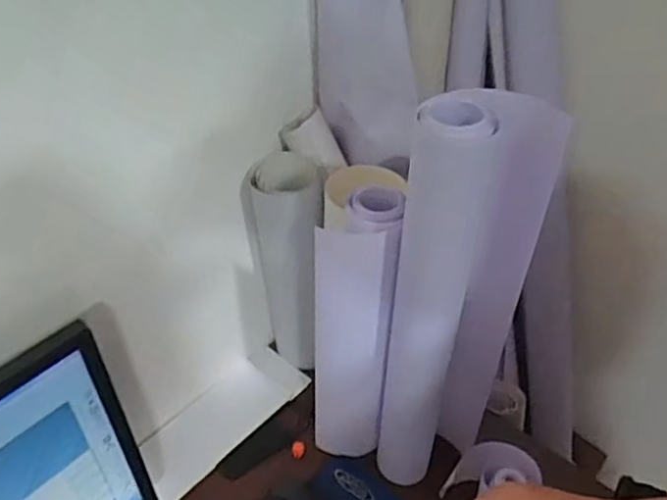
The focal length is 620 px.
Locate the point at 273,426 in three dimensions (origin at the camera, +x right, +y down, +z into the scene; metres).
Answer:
(-0.078, 0.229, 0.792)

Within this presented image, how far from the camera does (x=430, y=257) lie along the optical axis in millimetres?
616

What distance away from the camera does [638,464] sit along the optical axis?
1101mm

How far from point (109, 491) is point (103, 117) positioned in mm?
370

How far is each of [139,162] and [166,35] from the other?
13.3 cm

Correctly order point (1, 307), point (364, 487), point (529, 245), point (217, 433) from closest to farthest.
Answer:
point (1, 307) < point (529, 245) < point (364, 487) < point (217, 433)

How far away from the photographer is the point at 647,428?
1.059 m

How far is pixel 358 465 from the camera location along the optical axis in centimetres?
76.4

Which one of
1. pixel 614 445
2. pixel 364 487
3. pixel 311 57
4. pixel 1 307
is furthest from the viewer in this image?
pixel 614 445

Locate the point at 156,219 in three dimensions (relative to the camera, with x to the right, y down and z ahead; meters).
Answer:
(-0.200, -0.035, 0.682)

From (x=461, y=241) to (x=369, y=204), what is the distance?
10.1cm

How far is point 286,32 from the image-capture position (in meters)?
0.629

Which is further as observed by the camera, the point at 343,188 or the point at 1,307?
the point at 343,188

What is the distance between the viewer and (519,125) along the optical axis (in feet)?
1.539

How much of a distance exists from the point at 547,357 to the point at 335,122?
26.64 inches

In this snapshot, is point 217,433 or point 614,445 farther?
point 614,445

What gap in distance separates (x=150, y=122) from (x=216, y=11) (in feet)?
0.430

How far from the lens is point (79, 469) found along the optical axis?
1.747ft

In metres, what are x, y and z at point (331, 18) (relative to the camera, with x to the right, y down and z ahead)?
(-0.003, -0.241, 0.642)

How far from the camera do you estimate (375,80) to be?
0.683 m

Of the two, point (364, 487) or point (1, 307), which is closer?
point (1, 307)

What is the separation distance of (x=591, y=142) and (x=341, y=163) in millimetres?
400

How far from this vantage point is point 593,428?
115.2 cm
